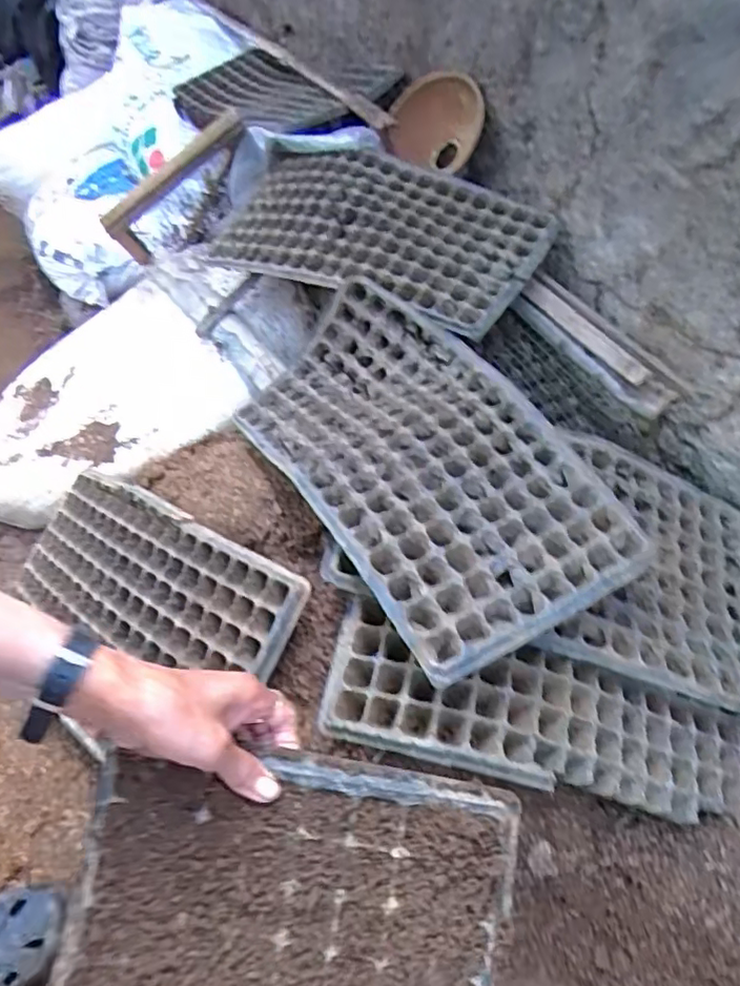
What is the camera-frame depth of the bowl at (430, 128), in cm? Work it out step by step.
Opposite edges: (447, 71), (447, 174)
Physical size across the view ≈ 16.6 cm
Size in pixels = 174 - 71 = 103 px
Focal length ≈ 630 px
Depth = focal length * physical size / size in pixels = 630 * 16.6 / 103 = 101.5 cm
